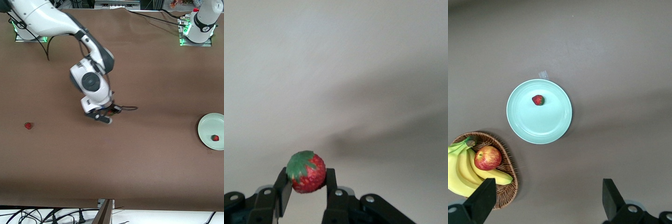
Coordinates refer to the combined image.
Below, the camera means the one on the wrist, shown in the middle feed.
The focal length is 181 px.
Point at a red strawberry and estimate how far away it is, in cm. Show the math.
Position in the image: (306, 172)
Endpoints: (297, 152), (315, 190)
Apparent span = √((315 − 297)² + (190 − 152)²) = 42 px
Real span ≈ 3.2 cm
Distance from the camera = focal length × real span / apparent span = 181 × 3.2 / 42 = 13.8 cm
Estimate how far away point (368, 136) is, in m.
0.21
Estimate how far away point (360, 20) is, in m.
0.18
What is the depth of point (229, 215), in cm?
9.8
